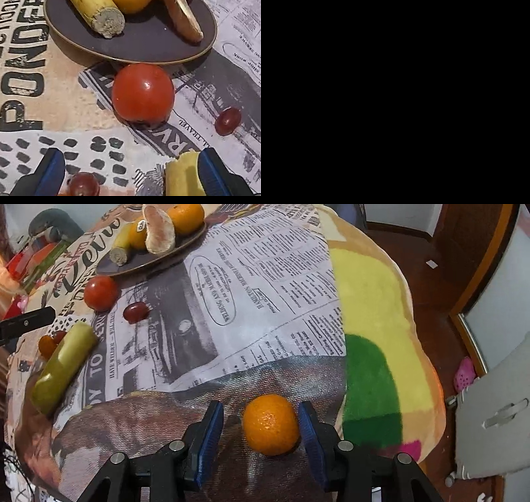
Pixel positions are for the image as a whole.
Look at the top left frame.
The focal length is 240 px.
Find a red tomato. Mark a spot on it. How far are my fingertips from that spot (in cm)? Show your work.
Where the fingertips would meet: pixel (131, 152), depth ≈ 13.1 cm
Red tomato: pixel (143, 92), depth ≈ 16.8 cm
Ahead = object depth - fingertip depth = 16.8 - 13.1 = 3.7 cm
Right of the fingertips ≈ 0.8 cm
Down from the fingertips ≈ -3.3 cm
Total distance = sqrt(ahead^2 + right^2 + down^2) = sqrt(3.7^2 + 0.8^2 + (-3.3)^2) = 5.0 cm
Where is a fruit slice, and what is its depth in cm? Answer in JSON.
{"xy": [176, 3], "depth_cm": 22.3}
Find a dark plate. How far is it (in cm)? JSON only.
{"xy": [148, 41], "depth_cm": 24.0}
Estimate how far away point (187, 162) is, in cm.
14.6
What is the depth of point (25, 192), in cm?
7.7
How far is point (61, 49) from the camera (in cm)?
22.2
